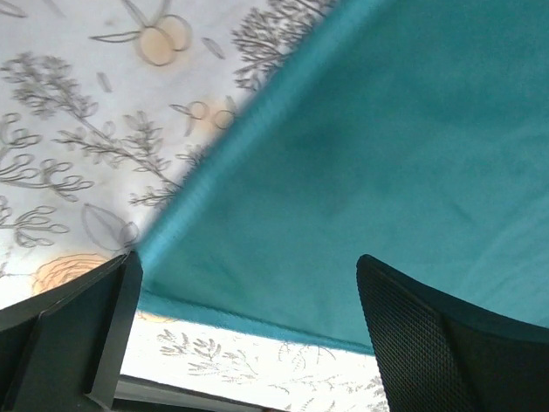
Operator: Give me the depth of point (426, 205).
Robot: about 18.4cm
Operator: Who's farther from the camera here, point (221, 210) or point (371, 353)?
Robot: point (371, 353)
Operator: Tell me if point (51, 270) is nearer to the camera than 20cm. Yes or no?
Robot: yes
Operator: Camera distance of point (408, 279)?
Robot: about 11.3cm
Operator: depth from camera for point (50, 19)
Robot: about 8.9cm
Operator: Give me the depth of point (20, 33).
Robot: about 8.9cm
